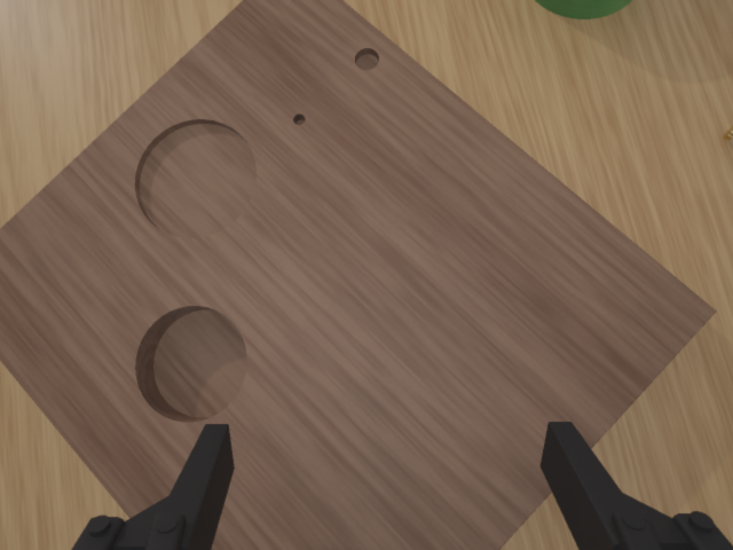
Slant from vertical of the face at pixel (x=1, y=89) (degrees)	90
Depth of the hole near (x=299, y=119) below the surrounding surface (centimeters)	0.5
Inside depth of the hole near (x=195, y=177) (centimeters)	0.4
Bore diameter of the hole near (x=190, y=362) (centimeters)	4.1
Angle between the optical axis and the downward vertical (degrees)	10
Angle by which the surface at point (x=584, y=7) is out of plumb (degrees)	9
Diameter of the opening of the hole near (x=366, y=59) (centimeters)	0.9
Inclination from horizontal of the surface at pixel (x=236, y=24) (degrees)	0
